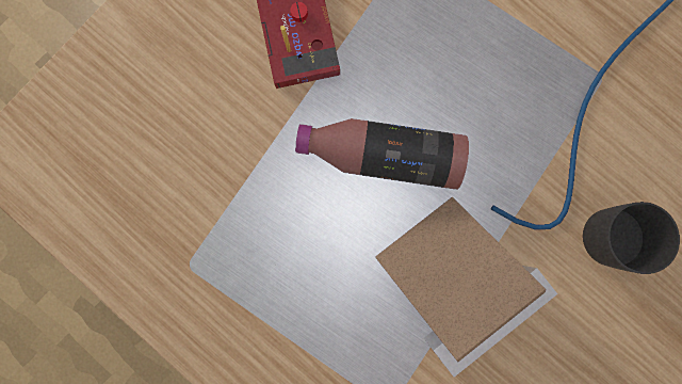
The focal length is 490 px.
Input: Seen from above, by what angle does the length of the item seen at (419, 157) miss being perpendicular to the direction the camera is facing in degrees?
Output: 8
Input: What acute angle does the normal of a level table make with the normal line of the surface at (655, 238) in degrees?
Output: 86
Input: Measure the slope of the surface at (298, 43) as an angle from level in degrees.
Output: 0
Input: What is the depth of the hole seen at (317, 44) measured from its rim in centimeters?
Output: 0.6
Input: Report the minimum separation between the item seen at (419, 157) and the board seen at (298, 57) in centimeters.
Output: 5.2
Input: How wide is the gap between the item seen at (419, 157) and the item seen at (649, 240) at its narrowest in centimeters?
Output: 14.3
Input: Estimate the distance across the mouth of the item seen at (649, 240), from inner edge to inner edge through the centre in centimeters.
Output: 6.5
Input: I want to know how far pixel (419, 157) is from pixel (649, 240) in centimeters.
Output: 25.9
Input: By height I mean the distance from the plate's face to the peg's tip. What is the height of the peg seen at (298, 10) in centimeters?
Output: 1.0
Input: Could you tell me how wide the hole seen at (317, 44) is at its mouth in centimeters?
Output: 1.2
